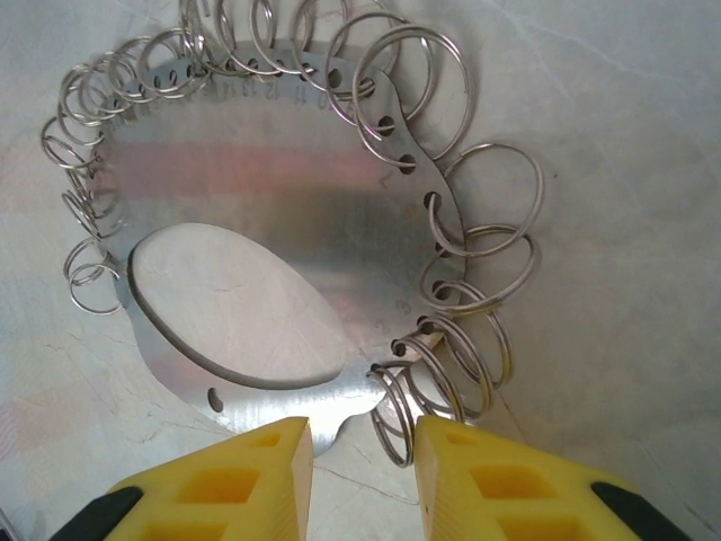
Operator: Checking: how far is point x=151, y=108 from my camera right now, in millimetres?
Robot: 151
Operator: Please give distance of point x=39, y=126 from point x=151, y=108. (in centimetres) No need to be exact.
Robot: 11
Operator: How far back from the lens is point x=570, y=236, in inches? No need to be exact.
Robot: 3
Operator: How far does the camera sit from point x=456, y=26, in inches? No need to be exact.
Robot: 3
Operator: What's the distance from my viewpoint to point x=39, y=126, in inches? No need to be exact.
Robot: 8
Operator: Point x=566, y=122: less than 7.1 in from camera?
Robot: yes
